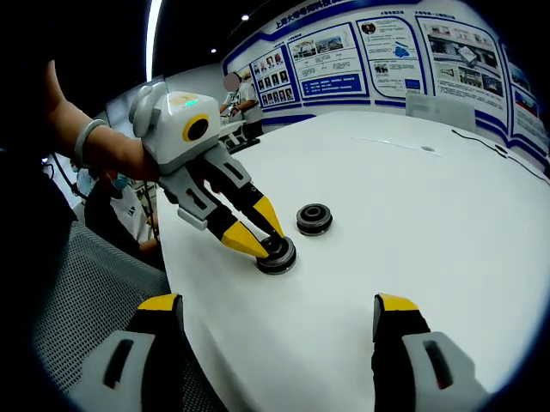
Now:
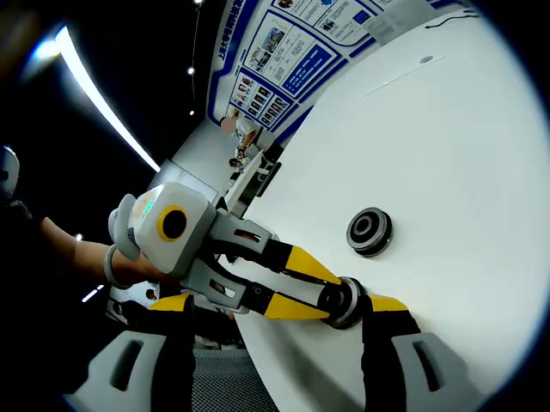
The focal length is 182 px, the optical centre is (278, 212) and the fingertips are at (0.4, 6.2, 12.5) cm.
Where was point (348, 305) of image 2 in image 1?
[281, 255]
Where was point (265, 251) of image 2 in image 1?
[242, 188]
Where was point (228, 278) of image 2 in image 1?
[204, 193]
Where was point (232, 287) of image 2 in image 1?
[205, 202]
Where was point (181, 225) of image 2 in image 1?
[200, 133]
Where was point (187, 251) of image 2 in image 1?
[185, 156]
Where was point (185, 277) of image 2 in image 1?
[166, 176]
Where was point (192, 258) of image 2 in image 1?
[182, 164]
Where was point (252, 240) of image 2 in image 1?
[236, 176]
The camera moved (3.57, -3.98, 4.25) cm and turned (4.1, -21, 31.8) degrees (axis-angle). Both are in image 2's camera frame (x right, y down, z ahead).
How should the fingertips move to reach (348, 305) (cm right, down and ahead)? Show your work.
Match in image 1: (281, 255)
Lens distortion: too large to triangulate
Depth by eye ≈ 11.2 cm
Right of the camera ≈ 5.1 cm
Down from the camera ≈ 6.8 cm
Offset = (right, down, depth) − fingertips = (5.1, 6.8, 11.2) − (0.4, 6.2, 12.5) = (4.7, 0.6, -1.3) cm
Is that point where the fingertips would close? maybe
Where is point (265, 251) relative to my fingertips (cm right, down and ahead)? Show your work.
Match in image 1: (242, 188)
Lens distortion: small
Without the rotation = (242, 188) rotated by (-4.1, 21, -31.8) degrees = (303, 205)
Disparity in y = 205 − 251 = -46 px
Pixels from centre = 205 − 212 = -7 px
Depth = (focal length × move down − pixels from centre × move ahead) / disparity = (182 × (-3.98) − (-7) × 4.25) / (-46) = (-724.36 − (-29.75)) / (-46) = -694.61 / (-46) = 15.1 cm
Right of the camera = (x − centre x) × depth / focal length = (265 − 278) × 15.1 / 182 = -1.1 cm
Down from the camera = (y − centre y) × depth / focal length = (251 − 212) × 15.1 / 182 = 3.2 cm
Offset = (right, down, depth) − fingertips = (-1.1, 3.2, 15.1) − (0.4, 6.2, 12.5) = (-1.5, -3.0, 2.6) cm
Is that point where the fingertips would close? no
